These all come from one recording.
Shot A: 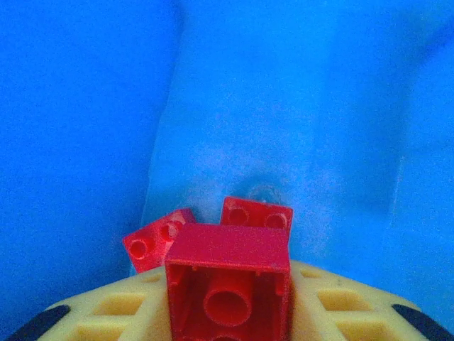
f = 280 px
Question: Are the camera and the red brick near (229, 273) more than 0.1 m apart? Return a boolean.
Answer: False

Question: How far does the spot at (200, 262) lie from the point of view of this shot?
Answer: I'd say 0.069 m.

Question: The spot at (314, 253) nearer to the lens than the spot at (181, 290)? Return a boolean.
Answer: False

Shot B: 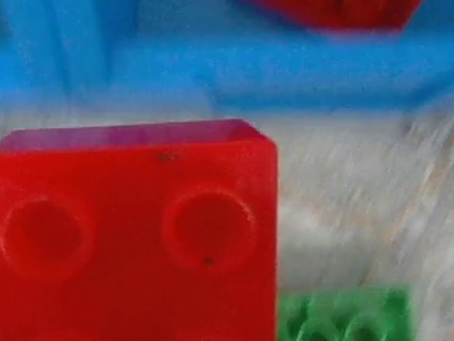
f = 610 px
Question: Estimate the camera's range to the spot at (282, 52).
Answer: Estimated at 0.187 m.

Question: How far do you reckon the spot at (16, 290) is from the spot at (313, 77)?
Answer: My estimate is 0.143 m.

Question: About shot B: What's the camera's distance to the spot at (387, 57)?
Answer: Somewhere near 0.188 m.

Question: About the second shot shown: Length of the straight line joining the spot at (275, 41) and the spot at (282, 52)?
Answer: 0.004 m or so.

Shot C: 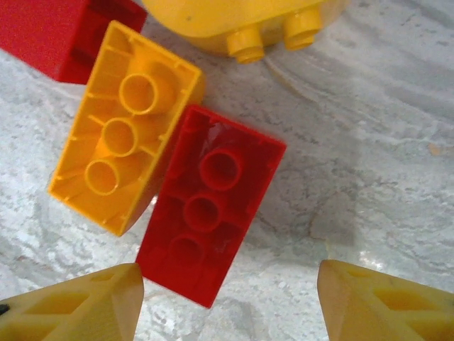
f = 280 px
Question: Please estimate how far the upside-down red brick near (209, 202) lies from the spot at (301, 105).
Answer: I'd say 0.047 m.

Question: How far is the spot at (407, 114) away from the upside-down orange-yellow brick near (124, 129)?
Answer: About 0.097 m apart.

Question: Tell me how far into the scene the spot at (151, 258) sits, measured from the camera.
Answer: Its depth is about 0.099 m.

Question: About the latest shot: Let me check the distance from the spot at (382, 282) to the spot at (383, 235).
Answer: 0.036 m

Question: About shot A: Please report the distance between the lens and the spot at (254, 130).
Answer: About 0.147 m from the camera.

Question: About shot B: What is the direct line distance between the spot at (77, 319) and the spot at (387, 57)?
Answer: Close to 0.149 m.

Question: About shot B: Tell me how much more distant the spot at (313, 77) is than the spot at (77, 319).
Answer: About 0.128 m further away.

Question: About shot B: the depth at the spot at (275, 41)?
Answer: Looks like 0.188 m.

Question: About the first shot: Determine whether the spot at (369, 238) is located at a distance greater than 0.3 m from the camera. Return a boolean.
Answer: False

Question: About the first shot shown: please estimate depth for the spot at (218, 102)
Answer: About 0.149 m from the camera.

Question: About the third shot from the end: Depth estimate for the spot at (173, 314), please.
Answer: Roughly 0.074 m.

